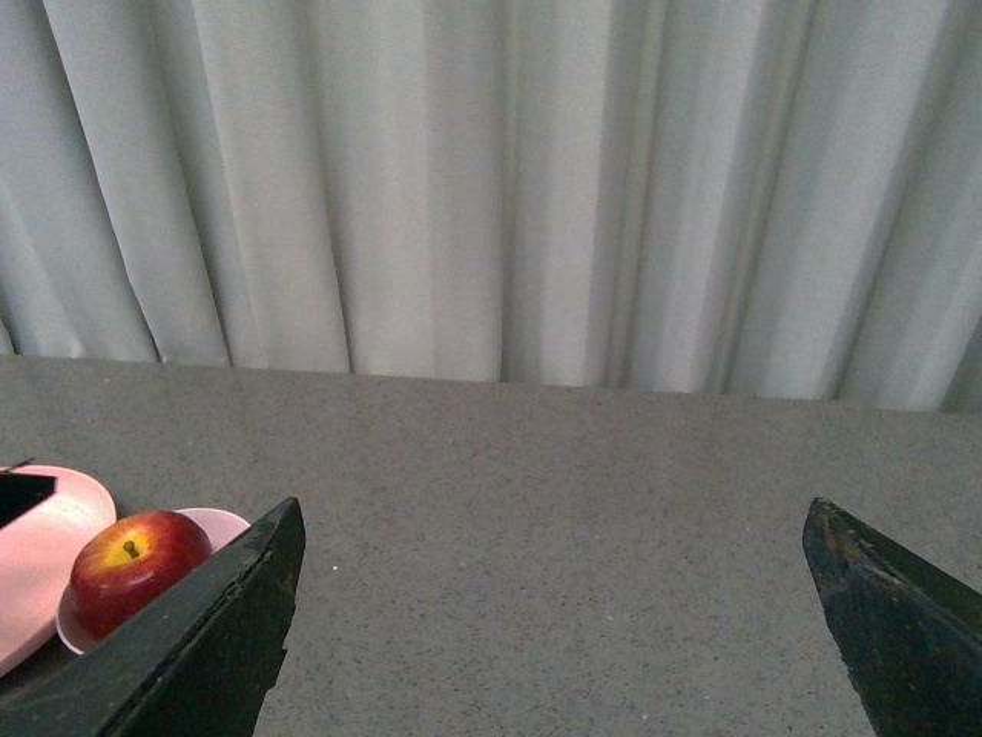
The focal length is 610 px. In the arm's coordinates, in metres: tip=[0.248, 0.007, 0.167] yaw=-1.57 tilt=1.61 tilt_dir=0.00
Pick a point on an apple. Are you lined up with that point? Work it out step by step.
Apple: at (148, 551)
Where the gripper would land, going straight down: below the image
Offset right in the image ≈ -0.216 m
Offset up in the image ≈ 0.192 m
Image right, in the arm's axes = (cos(yaw), sin(yaw)) = (cos(-1.57), sin(-1.57)) = (0.001, -1.000)
Image up, in the arm's axes = (-sin(yaw), cos(yaw)) = (1.000, 0.001)
Move = offset right × image right + offset up × image up = -0.216 × (0.001, -1.000) + 0.192 × (1.000, 0.001) = (0.192, 0.216) m
Target = tip + move = (0.248, 0.007) + (0.192, 0.216) = (0.440, 0.223) m
Length of the move = √(0.192² + 0.216²) = 0.289 m
Lined up (within 0.02 m)? 0.289 ≥ 0.02, so no
